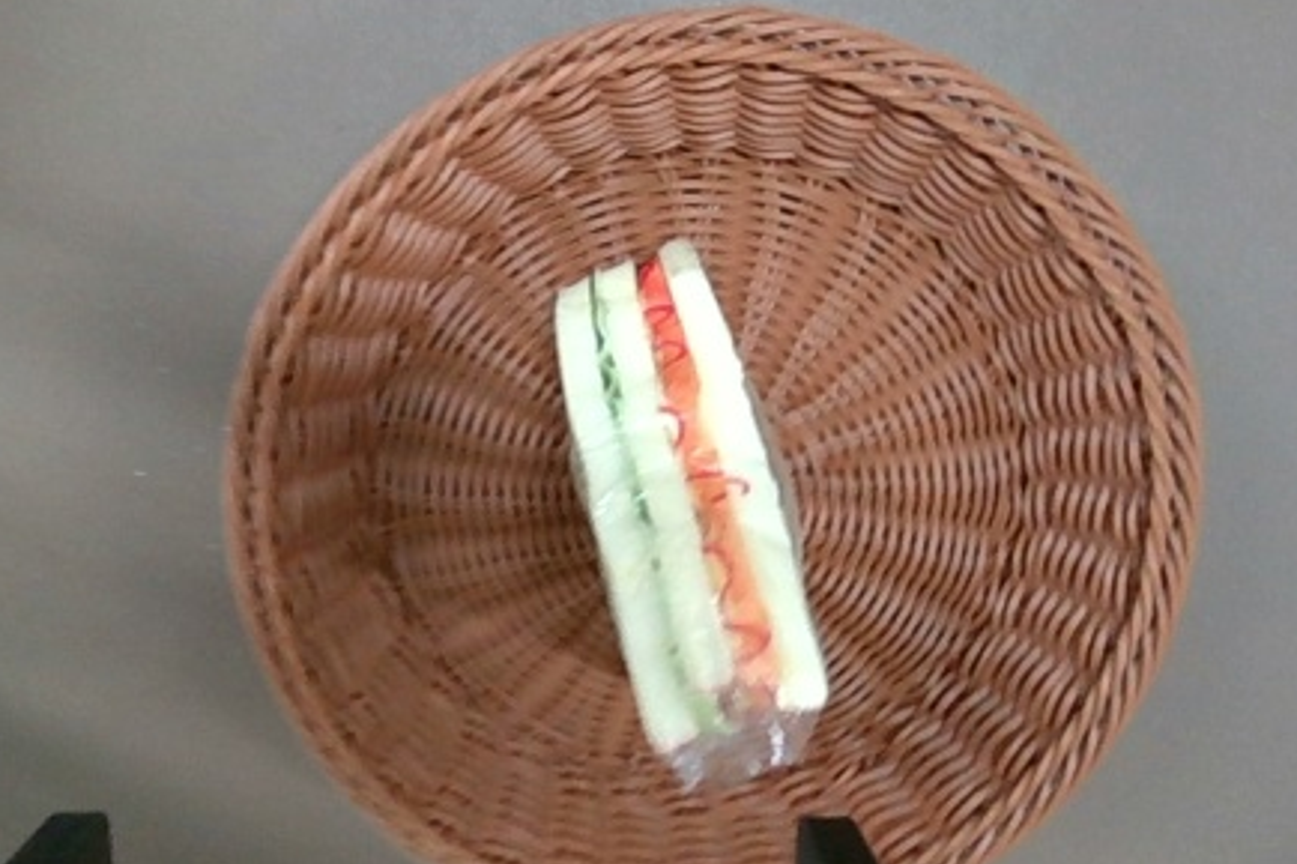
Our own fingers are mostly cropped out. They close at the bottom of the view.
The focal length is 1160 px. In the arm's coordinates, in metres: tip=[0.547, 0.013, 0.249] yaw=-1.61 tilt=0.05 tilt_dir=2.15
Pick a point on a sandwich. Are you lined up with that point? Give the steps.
Sandwich: pixel (682, 524)
Going straight down, the gripper lands at: (536, 484)
Offset right in the image ≈ 0.042 m
Offset up in the image ≈ 0.007 m (as if seen from straight overhead; perspective puts the point's pixel below the landing spot)
Image right, in the arm's axes = (cos(yaw), sin(yaw)) = (cos(-1.61), sin(-1.61)) = (-0.039, -0.999)
Image up, in the arm's axes = (-sin(yaw), cos(yaw)) = (0.999, -0.039)
Move = offset right * image right + offset up * image up = 0.042 * (-0.039, -0.999) + 0.007 * (0.999, -0.039) = (0.005, -0.042) m
Target = tip + move = (0.547, 0.013) + (0.005, -0.042) = (0.552, -0.029) m
Distance to move = sqrt(0.005^2 + (-0.042)^2) = 0.042 m
Lined up (within 0.02 m)? 0.042 >= 0.02, so no
